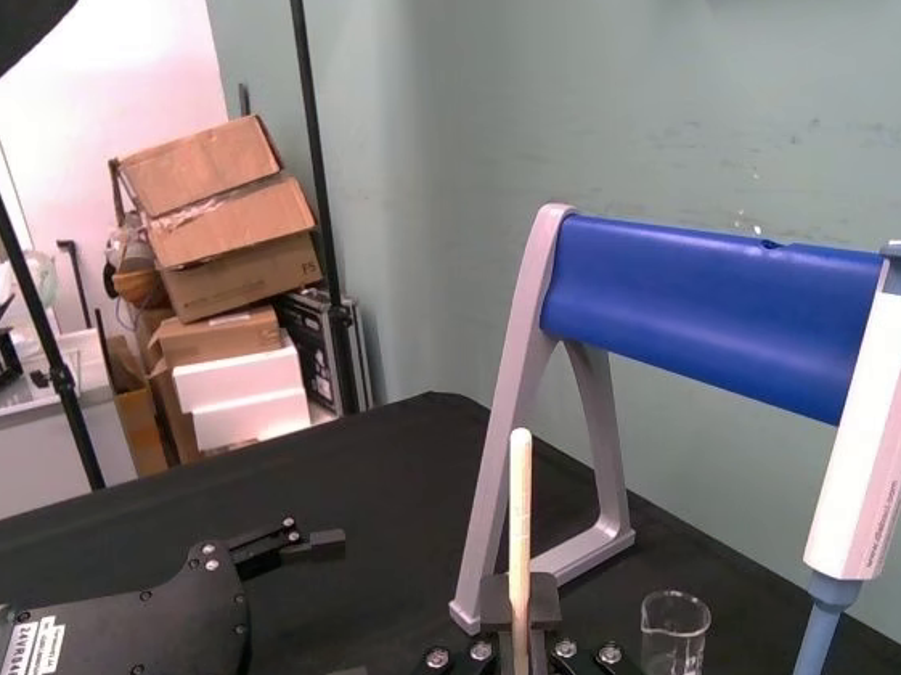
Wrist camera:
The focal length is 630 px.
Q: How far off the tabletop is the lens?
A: The camera is 321mm above the tabletop.
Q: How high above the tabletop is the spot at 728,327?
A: The spot at 728,327 is 231mm above the tabletop.
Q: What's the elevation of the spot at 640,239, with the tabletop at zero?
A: Measured up from the tabletop, the spot at 640,239 is at 264mm.
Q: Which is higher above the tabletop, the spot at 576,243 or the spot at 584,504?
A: Of the spot at 576,243 and the spot at 584,504, the spot at 576,243 is higher.
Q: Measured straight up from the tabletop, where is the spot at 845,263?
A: Measured up from the tabletop, the spot at 845,263 is at 266mm.
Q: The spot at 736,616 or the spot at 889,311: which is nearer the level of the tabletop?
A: Of the spot at 736,616 and the spot at 889,311, the spot at 736,616 is lower.
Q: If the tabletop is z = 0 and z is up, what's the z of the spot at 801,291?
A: Relative to the tabletop, the height of the spot at 801,291 is 252mm.
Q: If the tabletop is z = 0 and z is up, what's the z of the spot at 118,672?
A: The spot at 118,672 is 113mm above the tabletop.
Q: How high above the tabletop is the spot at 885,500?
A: Measured up from the tabletop, the spot at 885,500 is at 196mm.
